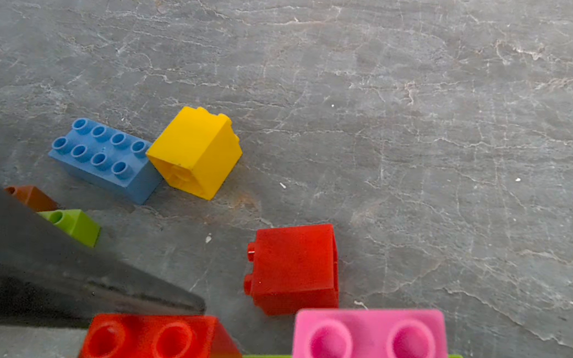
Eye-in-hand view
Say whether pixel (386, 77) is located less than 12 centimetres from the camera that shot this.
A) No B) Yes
A)
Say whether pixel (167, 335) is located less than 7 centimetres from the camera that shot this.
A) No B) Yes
A)
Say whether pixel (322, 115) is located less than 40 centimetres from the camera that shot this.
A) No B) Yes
B)
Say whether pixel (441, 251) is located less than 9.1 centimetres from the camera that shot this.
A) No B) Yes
A)
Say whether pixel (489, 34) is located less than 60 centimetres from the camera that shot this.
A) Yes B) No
A)
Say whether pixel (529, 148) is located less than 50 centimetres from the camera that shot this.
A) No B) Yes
B)
